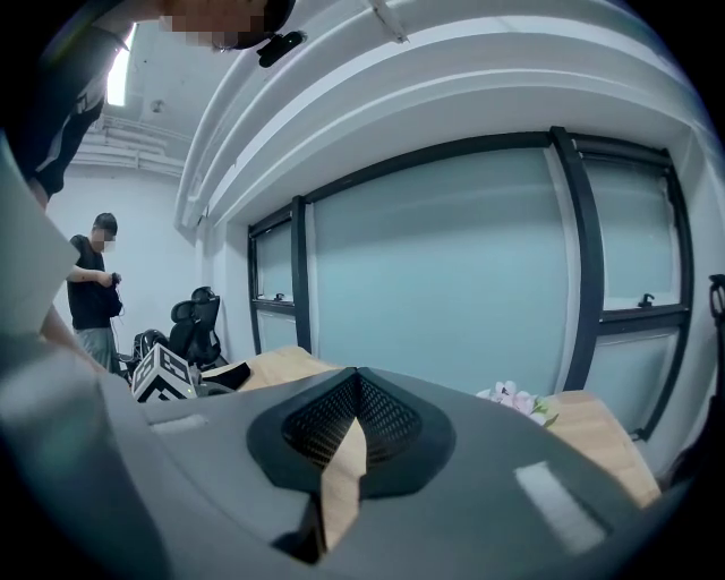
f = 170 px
Find the real distance, not the image one, between the spot at pixel [315, 265] and the spot at pixel [313, 233].
23.8 cm

depth check: the spot at pixel [415, 185] vs the spot at pixel [210, 290], which is farther
The spot at pixel [210, 290]

Can you estimate how far the spot at pixel [386, 330] is from the spot at pixel [477, 203]?
79.3 cm

how much behind the spot at pixel [386, 330] is the spot at pixel [315, 265]
28.0 cm

Farther one, the spot at pixel [313, 233] or the spot at pixel [477, 203]?
The spot at pixel [313, 233]

